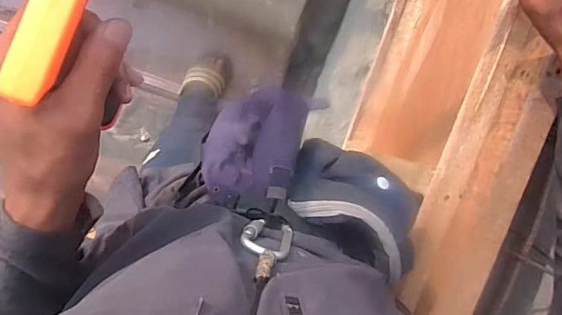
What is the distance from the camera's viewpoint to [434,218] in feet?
1.867

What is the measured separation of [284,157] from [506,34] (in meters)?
0.313

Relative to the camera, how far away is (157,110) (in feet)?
4.504

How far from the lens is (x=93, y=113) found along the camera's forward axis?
261 mm

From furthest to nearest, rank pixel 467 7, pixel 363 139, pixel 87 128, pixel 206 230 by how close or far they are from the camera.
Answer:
pixel 363 139 > pixel 467 7 > pixel 206 230 > pixel 87 128

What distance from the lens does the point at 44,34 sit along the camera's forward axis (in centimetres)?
23.6

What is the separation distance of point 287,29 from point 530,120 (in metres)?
0.875

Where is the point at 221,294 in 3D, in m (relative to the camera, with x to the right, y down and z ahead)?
(-0.034, 0.078, 0.266)

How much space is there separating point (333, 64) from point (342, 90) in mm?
86

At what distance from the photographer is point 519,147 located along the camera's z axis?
49.9cm

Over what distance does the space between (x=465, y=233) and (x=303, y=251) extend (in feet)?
0.771

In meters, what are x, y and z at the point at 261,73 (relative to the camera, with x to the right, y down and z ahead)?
(-0.057, -0.253, 1.379)

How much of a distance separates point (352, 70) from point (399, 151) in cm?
57.2

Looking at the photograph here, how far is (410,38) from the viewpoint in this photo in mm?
1029

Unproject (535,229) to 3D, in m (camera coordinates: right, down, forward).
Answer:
(0.325, 0.092, 0.589)

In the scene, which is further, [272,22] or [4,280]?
[272,22]

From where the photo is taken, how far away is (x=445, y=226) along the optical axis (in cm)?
56.2

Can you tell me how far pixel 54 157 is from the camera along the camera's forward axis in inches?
10.46

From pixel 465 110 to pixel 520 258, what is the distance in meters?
0.200

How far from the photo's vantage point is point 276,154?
46.6cm

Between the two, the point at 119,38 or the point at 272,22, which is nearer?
the point at 119,38

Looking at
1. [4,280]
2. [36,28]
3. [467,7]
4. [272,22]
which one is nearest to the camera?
[36,28]

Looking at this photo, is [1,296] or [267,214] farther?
[267,214]
